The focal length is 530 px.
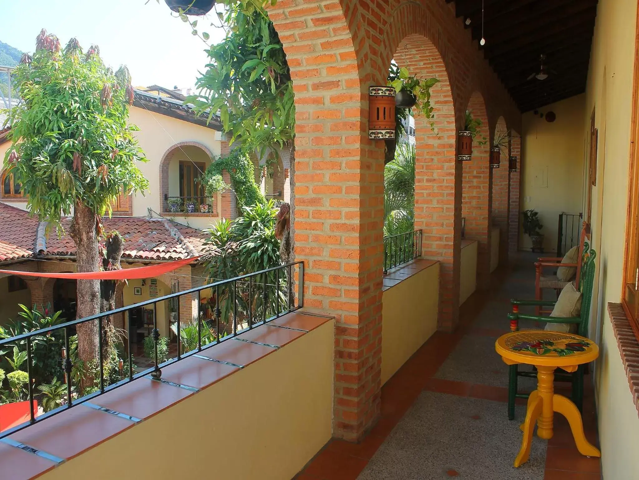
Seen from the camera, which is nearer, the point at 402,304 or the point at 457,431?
the point at 457,431

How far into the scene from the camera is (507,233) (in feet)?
32.9

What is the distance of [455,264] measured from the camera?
5.55 meters

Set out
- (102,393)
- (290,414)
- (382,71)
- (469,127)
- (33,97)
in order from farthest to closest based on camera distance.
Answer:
1. (33,97)
2. (469,127)
3. (382,71)
4. (290,414)
5. (102,393)

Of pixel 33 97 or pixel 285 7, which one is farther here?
pixel 33 97

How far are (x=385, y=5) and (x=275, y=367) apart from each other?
7.47 feet

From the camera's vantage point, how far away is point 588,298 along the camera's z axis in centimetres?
333

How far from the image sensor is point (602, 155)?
14.0 ft

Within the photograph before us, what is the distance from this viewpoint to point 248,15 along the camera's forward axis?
2.42 meters

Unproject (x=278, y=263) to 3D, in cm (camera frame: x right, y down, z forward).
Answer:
(-52, 29, 667)

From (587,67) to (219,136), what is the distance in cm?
793

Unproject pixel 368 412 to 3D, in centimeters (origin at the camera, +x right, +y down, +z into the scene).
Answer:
(30, 107, 329)

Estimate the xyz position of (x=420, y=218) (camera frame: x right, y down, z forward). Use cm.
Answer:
(106, -22, 557)

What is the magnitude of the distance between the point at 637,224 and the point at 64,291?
14233 mm

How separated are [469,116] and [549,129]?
7534 millimetres

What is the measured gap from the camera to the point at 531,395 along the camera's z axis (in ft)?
10.2

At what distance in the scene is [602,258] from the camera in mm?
3453

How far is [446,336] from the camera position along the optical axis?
5.36 m

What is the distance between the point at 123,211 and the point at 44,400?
697cm

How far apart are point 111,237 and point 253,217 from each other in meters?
3.75

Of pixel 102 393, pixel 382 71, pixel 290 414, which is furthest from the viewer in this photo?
pixel 382 71

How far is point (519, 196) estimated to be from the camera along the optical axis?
12305 millimetres

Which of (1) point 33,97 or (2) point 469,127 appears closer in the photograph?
(2) point 469,127
